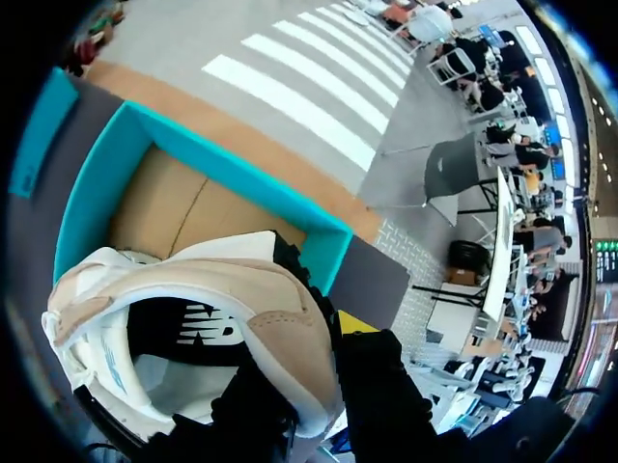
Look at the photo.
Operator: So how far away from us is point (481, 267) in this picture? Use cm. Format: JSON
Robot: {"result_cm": 159.0}
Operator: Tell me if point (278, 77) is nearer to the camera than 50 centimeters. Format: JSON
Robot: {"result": false}
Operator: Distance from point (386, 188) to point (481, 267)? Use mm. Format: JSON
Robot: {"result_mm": 1309}
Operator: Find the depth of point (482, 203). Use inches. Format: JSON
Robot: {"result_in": 97.8}
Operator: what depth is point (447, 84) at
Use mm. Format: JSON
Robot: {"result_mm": 2348}
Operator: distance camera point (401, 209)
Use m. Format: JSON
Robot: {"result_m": 1.581}
